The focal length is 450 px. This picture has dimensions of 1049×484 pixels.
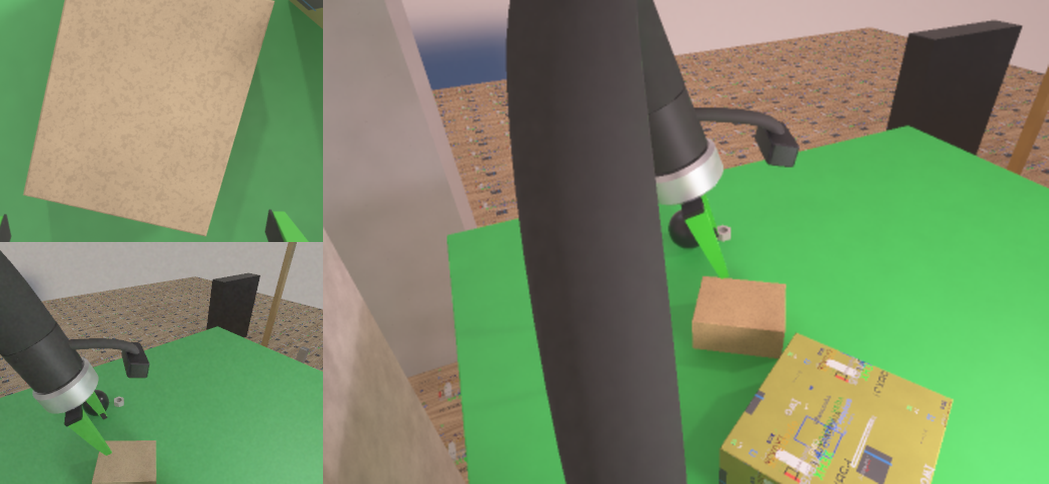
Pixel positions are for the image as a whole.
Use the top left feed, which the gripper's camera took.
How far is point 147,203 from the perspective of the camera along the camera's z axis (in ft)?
0.68

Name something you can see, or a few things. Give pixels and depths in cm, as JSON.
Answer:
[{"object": "box", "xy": [145, 93], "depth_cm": 19.9}]

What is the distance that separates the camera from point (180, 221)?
210 mm

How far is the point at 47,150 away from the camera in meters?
0.20

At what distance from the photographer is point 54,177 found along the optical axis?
0.20 m

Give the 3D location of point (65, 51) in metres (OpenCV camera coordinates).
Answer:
(-0.042, -0.030, 0.194)

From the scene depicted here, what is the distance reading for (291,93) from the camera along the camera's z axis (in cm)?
25.4

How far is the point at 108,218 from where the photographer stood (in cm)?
25.9

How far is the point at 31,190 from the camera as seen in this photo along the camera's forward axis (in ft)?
0.67

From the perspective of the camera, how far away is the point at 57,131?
19.9 cm
